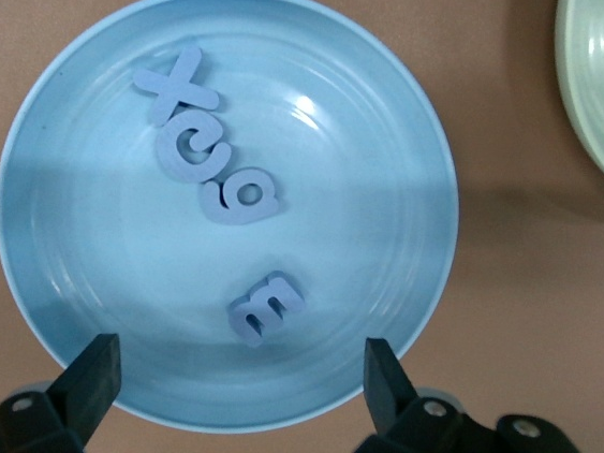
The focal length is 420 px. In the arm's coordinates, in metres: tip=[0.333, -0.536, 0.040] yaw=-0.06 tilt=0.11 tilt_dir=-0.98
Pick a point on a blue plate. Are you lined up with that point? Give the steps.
Blue plate: pixel (109, 246)
Going straight down, the gripper lands at: (242, 314)
Offset right in the picture ≈ -0.062 m
Offset up in the picture ≈ 0.035 m
Picture right, in the arm's axes = (cos(yaw), sin(yaw)) = (cos(-0.06), sin(-0.06)) = (0.998, -0.060)
Picture up, in the arm's axes = (-sin(yaw), cos(yaw)) = (0.060, 0.998)
Move = offset right · picture right + offset up · picture up = -0.062 · (0.998, -0.060) + 0.035 · (0.060, 0.998) = (-0.060, 0.039) m
Target = tip + move = (0.333, -0.536) + (-0.060, 0.039) = (0.273, -0.497) m
Length of the move = √((-0.060)² + 0.039²) = 0.072 m
Lined up (within 0.02 m)? 0.072 ≥ 0.02, so no
